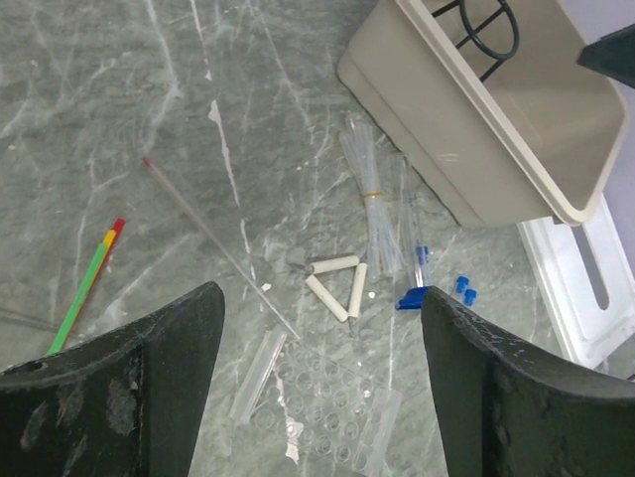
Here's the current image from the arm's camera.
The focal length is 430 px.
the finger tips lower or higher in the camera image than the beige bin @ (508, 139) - lower
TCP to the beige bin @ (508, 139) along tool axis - 219 millimetres
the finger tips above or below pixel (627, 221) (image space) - below
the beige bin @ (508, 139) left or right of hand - right
